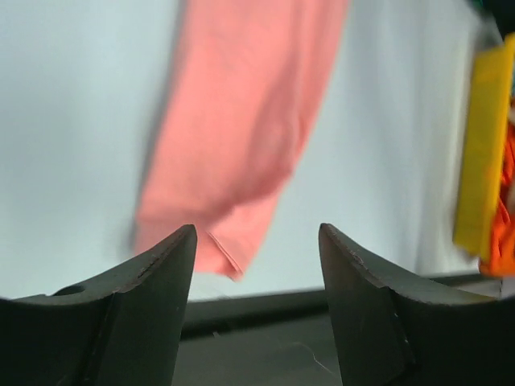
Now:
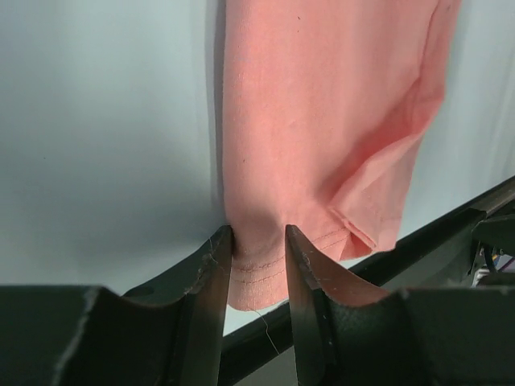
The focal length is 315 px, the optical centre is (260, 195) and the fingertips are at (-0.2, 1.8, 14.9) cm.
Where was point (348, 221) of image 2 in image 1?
[220, 244]
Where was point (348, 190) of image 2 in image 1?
[221, 222]
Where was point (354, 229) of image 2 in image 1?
[225, 252]
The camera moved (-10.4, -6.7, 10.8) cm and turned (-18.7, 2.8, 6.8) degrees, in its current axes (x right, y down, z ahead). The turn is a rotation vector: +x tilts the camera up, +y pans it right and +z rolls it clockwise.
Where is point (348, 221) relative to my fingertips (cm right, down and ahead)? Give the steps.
In image 1: (220, 244)
Lens distortion: small
Without the rotation = (220, 244) rotated by (18.7, -2.8, -6.8) degrees = (204, 146)
Shift in x = 204 - 348 = -144 px
Pixels from centre = 204 - 260 = -56 px
Depth = (focal length * move right - pixels from centre * move ahead) / shift = (315 * (-10.4) - (-56) * 10.8) / (-144) = (-3276 - (-604.8)) / (-144) = -2671.2 / (-144) = 18.5 cm
Right of the camera = (x - centre x) * depth / focal length = (348 - 260) * 18.5 / 315 = 5.2 cm
Down from the camera = (y - centre y) * depth / focal length = (221 - 195) * 18.5 / 315 = 1.5 cm
From the fingertips = (right, down, depth) - fingertips = (5.2, 1.5, 18.5) - (-0.2, 1.8, 14.9) = (5.4, -0.3, 3.6) cm
Is that point where the fingertips would close? no
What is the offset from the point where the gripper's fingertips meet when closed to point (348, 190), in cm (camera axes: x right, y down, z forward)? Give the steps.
In image 1: (221, 222)
Lens distortion: small
Without the rotation = (221, 222) rotated by (18.7, -2.8, -6.8) degrees = (201, 123)
Shift in x = 201 - 348 = -147 px
Pixels from centre = 201 - 260 = -59 px
Depth = (focal length * move right - pixels from centre * move ahead) / shift = (315 * (-10.4) - (-59) * 10.8) / (-147) = (-3276 - (-637.2)) / (-147) = -2638.8 / (-147) = 18.0 cm
Right of the camera = (x - centre x) * depth / focal length = (348 - 260) * 18.0 / 315 = 5.0 cm
Down from the camera = (y - centre y) * depth / focal length = (190 - 195) * 18.0 / 315 = -0.3 cm
From the fingertips = (right, down, depth) - fingertips = (5.0, -0.3, 18.0) - (-0.2, 1.8, 14.9) = (5.2, -2.1, 3.1) cm
Is that point where the fingertips would close? no
